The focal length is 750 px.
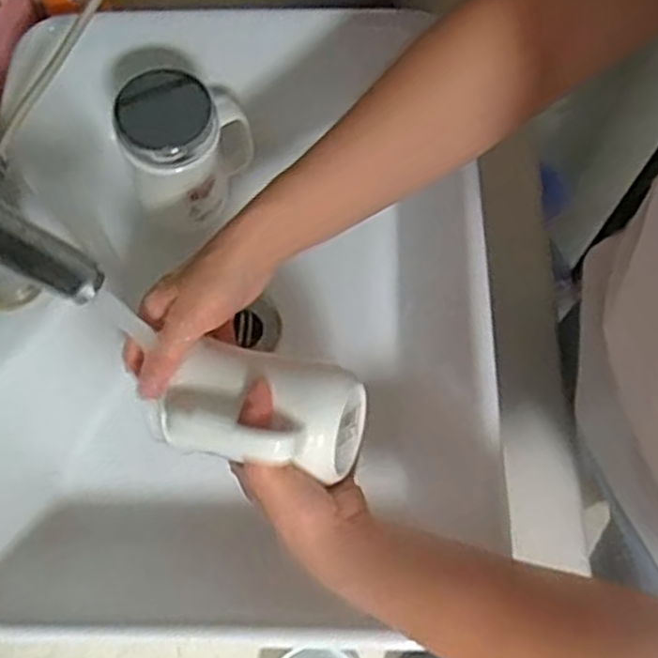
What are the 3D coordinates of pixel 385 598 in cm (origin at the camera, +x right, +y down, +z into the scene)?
(2.9, 14.3, 40.3)

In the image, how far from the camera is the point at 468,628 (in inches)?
14.64

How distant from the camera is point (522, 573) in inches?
15.58

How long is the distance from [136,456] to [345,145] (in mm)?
298

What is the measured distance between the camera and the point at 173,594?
557 millimetres

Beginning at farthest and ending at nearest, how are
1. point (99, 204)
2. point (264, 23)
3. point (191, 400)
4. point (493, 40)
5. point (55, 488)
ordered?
point (99, 204)
point (264, 23)
point (55, 488)
point (191, 400)
point (493, 40)

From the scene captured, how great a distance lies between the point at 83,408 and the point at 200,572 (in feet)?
0.50

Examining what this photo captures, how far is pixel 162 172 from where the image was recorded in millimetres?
550

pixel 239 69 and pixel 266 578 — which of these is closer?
pixel 266 578

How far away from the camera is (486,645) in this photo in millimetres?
363

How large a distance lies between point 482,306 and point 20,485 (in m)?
0.35

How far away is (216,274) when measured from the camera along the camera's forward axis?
0.46 metres

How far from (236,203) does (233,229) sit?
219mm

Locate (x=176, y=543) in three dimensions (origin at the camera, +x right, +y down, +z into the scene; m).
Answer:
(-0.117, 0.165, 0.573)

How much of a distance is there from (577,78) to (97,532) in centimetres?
45.1

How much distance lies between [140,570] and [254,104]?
39.6 cm

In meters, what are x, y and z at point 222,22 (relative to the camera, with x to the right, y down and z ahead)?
(-0.089, -0.256, 0.617)

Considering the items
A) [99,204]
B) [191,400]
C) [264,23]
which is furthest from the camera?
[99,204]

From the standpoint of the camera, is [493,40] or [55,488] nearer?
[493,40]

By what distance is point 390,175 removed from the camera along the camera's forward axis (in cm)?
46.7

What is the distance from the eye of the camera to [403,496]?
0.57 metres

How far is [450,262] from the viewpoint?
60.4cm
